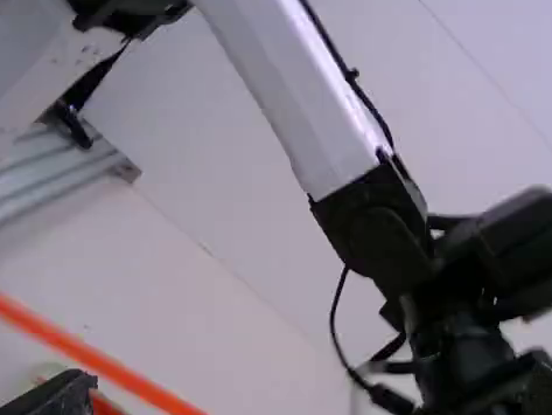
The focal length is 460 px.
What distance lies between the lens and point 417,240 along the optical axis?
0.262m

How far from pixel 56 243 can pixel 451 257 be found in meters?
0.595

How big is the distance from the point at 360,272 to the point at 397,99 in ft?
1.936

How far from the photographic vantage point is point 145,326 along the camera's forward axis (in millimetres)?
689

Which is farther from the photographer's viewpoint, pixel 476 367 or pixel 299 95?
pixel 299 95

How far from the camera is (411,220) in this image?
0.861 ft

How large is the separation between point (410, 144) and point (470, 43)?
0.628ft

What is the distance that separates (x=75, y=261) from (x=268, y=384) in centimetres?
37.5

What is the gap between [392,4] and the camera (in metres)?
0.749

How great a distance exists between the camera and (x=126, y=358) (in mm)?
624

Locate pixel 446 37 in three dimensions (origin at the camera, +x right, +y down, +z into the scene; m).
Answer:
(0.284, -0.282, 0.752)

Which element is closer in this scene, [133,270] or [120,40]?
[120,40]

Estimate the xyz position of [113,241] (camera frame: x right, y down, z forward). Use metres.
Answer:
(-0.267, 0.057, 0.774)

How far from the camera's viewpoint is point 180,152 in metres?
0.892

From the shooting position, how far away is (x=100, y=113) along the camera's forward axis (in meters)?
0.893

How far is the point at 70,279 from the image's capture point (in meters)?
0.657

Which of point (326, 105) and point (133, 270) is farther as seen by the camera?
point (133, 270)
